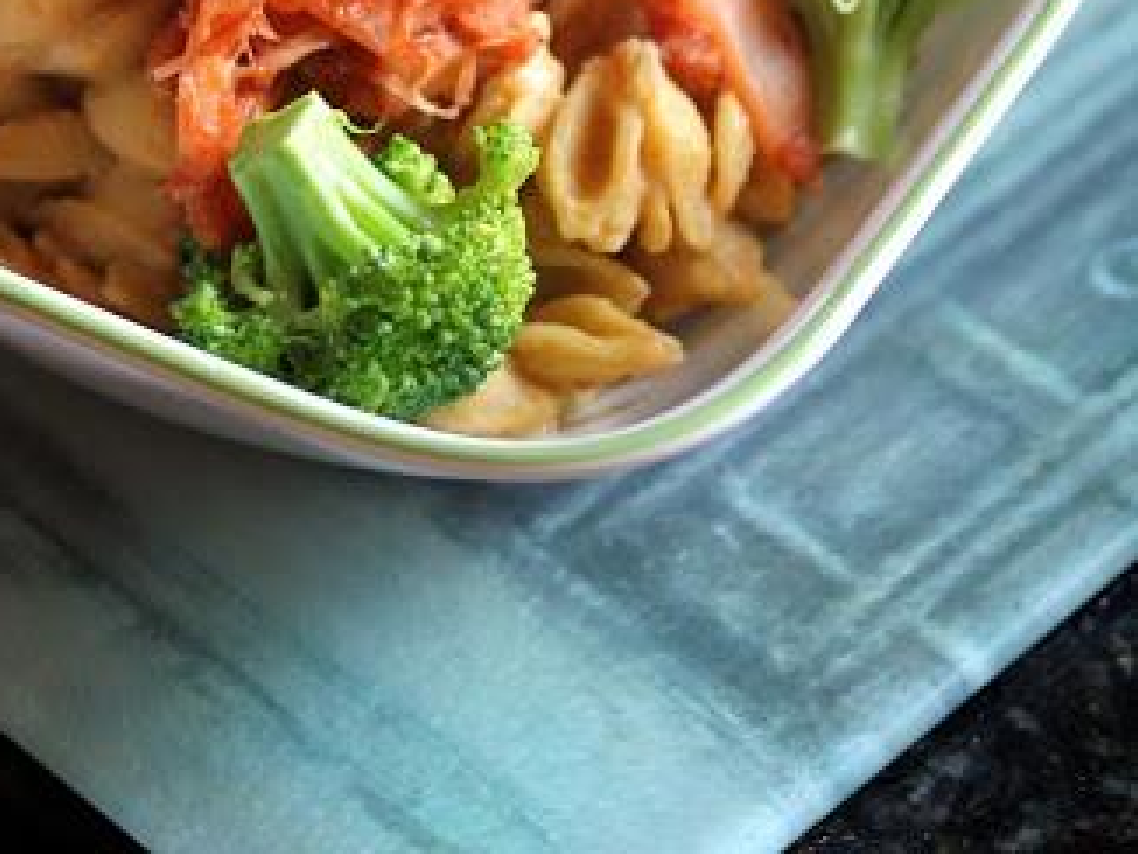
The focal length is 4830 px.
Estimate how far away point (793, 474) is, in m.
0.636
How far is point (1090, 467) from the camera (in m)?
0.636
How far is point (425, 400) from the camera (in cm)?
59.5
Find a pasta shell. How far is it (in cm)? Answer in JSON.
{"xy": [597, 152], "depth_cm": 62.2}
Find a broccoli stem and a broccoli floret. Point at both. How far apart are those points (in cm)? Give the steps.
Broccoli stem: pixel (316, 197), depth ≈ 59.2 cm
Broccoli floret: pixel (365, 264), depth ≈ 59.2 cm
Gap across the image ≈ 1.0 cm
Depth gap = 59.2 − 59.2 = 0.0 cm
Distance = √(gap across the image² + depth gap²) = √(1.0² + 0.0²) = 1.0 cm
